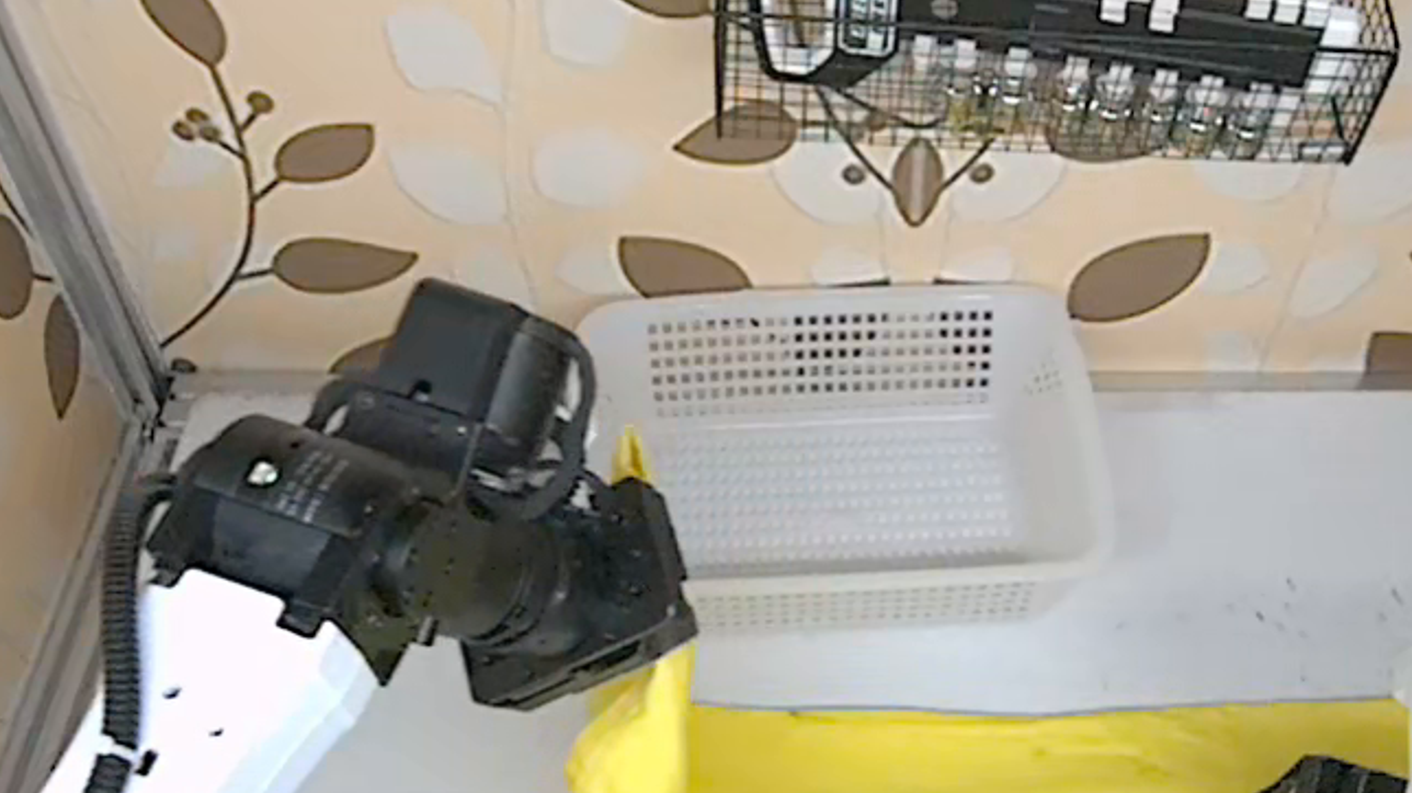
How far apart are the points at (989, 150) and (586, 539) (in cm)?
58.5
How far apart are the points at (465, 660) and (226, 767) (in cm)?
22.0
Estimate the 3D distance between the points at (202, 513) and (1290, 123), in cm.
63.9
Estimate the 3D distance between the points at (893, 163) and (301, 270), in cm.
44.2
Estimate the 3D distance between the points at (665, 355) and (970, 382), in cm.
22.4
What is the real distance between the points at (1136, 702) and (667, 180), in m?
0.48
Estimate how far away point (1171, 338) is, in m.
1.23
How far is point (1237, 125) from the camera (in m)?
0.90
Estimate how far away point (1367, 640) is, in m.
1.09
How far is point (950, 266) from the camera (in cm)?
118.5
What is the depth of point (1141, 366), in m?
1.24
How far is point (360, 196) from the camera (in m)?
1.13
